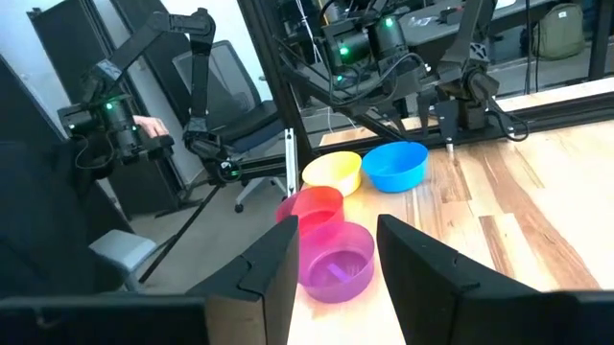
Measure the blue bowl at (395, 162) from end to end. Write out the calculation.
Physical size ≈ 11.5 cm
Edges: (362, 167), (426, 167)
Apparent size = 426 - 362 = 64 px
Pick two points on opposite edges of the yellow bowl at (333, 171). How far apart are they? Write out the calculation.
Physical size ≈ 11.7 cm
Edges: (303, 171), (360, 174)
Apparent size = √((360 - 303)² + (174 - 171)²) = 57 px
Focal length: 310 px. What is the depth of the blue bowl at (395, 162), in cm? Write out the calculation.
Depth = focal length · physical size / apparent size = 310 · 11.5 / 64 = 55.7 cm
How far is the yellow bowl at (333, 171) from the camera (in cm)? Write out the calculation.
Depth = focal length · physical size / apparent size = 310 · 11.7 / 57 = 63.6 cm
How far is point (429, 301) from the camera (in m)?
0.07
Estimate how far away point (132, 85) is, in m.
2.35
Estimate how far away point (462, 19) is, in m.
0.54
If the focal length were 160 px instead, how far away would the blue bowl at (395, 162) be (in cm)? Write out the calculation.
Depth = focal length · physical size / apparent size = 160 · 11.5 / 64 = 28.8 cm
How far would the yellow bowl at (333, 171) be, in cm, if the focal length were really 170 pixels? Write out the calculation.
Depth = focal length · physical size / apparent size = 170 · 11.7 / 57 = 34.9 cm
